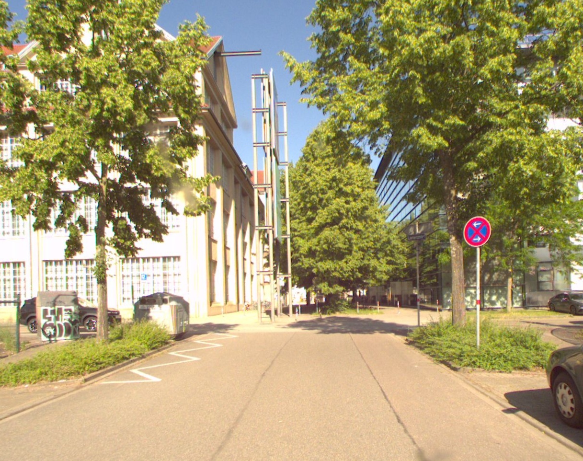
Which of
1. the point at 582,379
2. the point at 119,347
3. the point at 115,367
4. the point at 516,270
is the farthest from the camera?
the point at 516,270

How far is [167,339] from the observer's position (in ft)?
47.2

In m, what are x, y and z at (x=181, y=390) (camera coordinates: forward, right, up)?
(7.72, -1.86, -2.69)

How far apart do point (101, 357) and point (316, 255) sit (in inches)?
947

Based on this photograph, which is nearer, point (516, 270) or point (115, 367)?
point (115, 367)

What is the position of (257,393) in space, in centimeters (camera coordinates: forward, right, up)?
(711, -53, -254)

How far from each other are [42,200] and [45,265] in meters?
27.7

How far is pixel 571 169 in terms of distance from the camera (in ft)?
29.8

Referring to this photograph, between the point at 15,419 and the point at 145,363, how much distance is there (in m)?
4.82

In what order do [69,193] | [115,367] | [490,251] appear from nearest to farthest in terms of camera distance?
1. [115,367]
2. [69,193]
3. [490,251]

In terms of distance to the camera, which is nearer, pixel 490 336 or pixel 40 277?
pixel 490 336

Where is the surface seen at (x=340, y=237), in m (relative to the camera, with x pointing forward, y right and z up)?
(31.81, 3.43, -0.56)

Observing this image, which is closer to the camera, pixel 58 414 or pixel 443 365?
pixel 58 414

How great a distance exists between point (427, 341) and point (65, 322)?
12.5m

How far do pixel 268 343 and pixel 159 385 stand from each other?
5824 mm

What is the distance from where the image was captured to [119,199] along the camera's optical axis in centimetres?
1317

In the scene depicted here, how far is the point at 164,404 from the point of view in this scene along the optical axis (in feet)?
22.2

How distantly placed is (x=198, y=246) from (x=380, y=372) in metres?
29.1

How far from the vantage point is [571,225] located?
29155 mm

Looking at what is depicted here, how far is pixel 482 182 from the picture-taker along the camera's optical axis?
11.4 m

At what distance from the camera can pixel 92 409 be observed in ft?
21.9

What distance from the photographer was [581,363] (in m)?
4.56

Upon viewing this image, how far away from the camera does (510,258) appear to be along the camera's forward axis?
97.6 feet
